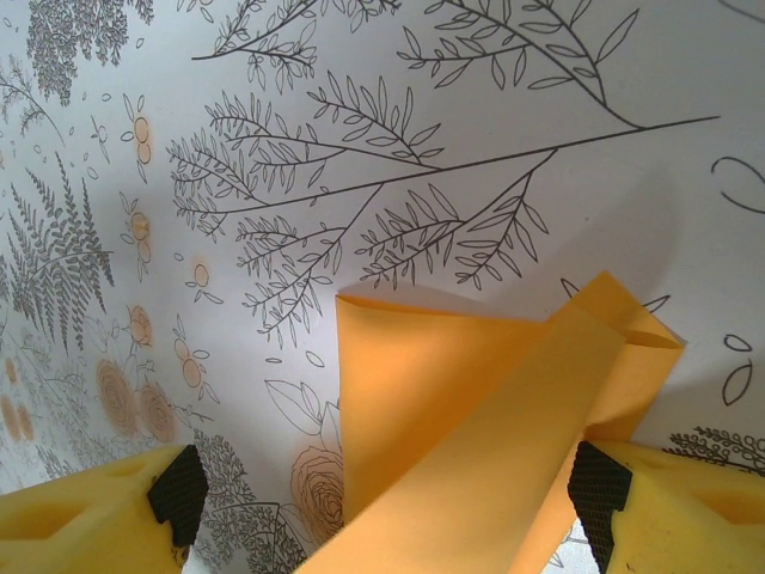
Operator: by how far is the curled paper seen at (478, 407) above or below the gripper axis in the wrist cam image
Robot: In tool coordinates, the vertical delta from the gripper's pointing axis to the curled paper seen at (478, 407) is 13 mm up.
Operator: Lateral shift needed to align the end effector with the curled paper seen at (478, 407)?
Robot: Taken left-right from the claw, the curled paper seen at (478, 407) is located 16 mm to the right.
